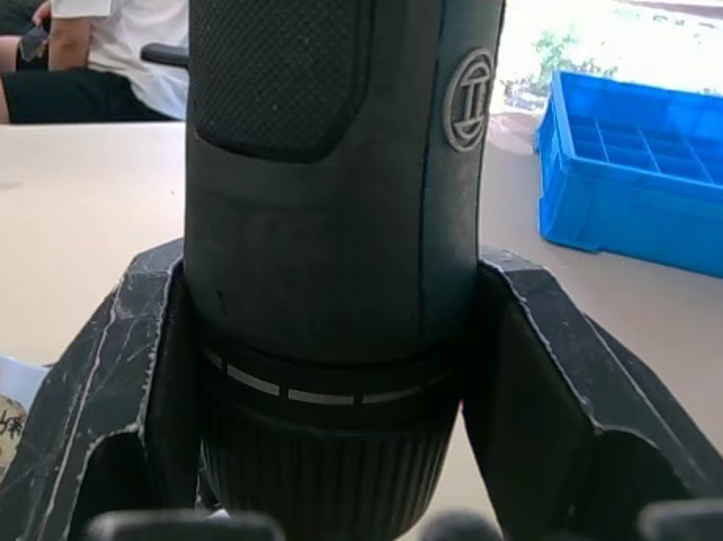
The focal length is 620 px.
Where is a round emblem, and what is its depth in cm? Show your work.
Pixel: (469, 94)
Edge pixels: (462, 151), (472, 51)
Size in the image = √((472 - 462)² + (151 - 51)²) = 100 px
True size ≈ 1.0 cm
Depth = focal length × true size / size in the image = 620 × 1.0 / 100 = 6.2 cm
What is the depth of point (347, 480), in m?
0.076
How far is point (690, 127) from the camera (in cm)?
68.7
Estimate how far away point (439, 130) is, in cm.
6.3
